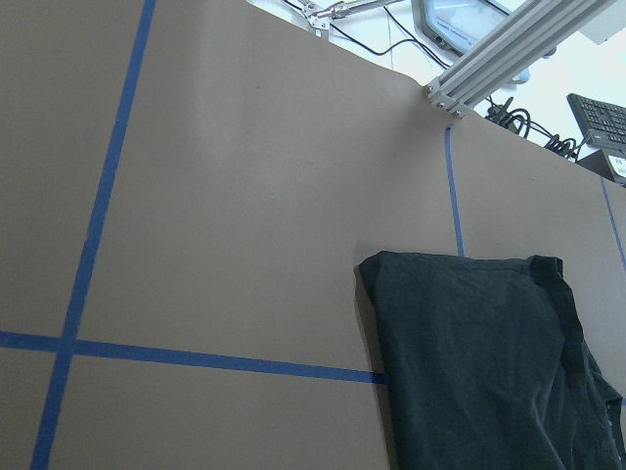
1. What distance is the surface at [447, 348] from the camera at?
Looks like 46.3 cm.
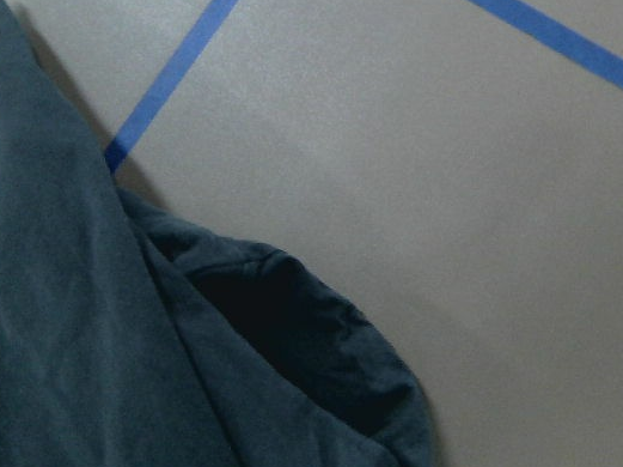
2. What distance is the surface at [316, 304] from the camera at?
Looks like 20.0 cm.
